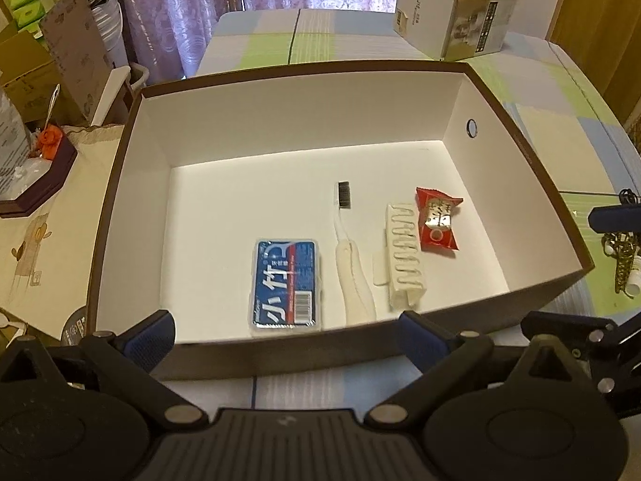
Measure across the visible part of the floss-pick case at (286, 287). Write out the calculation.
True size: about 5.5 cm
Edge pixels: (252, 287), (320, 287)
Size in pixels = 320 - 252 = 68 px
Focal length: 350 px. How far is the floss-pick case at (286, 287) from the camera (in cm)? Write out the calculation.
Distance = focal length * true size / size in pixels = 350 * 5.5 / 68 = 28.3 cm
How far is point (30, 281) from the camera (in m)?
0.640
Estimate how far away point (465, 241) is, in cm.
33.0
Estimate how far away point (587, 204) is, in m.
0.346
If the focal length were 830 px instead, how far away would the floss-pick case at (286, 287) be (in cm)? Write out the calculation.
Distance = focal length * true size / size in pixels = 830 * 5.5 / 68 = 67.1 cm
